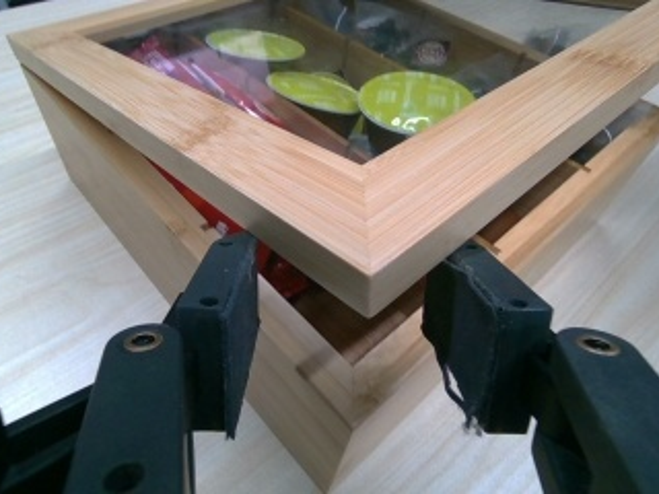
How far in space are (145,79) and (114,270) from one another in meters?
0.106

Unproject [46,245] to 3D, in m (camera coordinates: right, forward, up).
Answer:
(-0.150, 0.229, 0.001)

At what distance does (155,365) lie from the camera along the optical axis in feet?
0.200

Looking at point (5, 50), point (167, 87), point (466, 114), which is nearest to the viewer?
point (466, 114)

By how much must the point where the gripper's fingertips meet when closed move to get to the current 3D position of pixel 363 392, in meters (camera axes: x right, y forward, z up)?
(0.005, 0.003, -0.030)

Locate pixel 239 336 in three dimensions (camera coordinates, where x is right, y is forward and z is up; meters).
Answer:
(-0.016, 0.080, -0.016)

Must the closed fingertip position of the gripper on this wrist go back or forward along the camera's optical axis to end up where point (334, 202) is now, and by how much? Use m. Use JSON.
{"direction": "back", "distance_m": 0.025}

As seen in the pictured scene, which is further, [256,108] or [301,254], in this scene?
[256,108]

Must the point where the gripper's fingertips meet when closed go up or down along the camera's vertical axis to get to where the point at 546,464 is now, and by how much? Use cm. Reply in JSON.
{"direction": "down", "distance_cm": 2.4}

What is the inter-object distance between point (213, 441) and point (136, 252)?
0.315 ft

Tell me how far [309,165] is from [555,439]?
0.221 ft

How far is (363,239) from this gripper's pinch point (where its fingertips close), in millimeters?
34

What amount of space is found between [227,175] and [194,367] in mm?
44

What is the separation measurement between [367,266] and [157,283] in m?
0.159

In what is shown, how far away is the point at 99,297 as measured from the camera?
0.212m

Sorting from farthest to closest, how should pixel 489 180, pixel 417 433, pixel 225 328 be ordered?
pixel 417 433 → pixel 489 180 → pixel 225 328

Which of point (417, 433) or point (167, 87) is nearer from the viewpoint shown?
point (167, 87)

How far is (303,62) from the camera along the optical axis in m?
0.239

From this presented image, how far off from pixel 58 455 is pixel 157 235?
0.115 metres

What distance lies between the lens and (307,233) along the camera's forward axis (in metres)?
0.083

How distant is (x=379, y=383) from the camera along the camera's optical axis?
12.0cm

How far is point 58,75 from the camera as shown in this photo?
169 mm

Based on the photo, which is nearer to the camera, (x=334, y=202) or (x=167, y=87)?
(x=334, y=202)

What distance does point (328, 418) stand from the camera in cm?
12.3

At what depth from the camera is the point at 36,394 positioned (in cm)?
17.9

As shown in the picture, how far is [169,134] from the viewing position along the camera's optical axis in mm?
118

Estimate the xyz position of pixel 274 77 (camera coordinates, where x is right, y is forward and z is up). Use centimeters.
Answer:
(-2.7, 21.7, 8.3)
